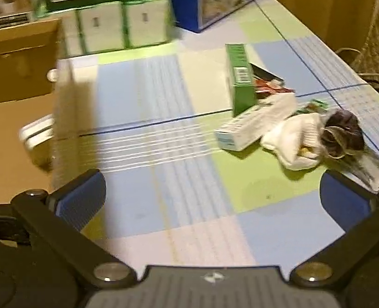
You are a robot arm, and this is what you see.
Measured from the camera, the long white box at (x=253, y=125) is 0.434 m away.
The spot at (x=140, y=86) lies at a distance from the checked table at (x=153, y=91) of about 0.026 m.
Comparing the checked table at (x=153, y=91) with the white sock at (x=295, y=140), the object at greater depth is the checked table.
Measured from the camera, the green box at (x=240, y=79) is 0.462 m away.
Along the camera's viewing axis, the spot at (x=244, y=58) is 0.497 m out.
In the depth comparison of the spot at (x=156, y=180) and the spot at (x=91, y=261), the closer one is the spot at (x=91, y=261).
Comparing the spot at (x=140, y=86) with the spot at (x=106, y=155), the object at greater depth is the spot at (x=140, y=86).
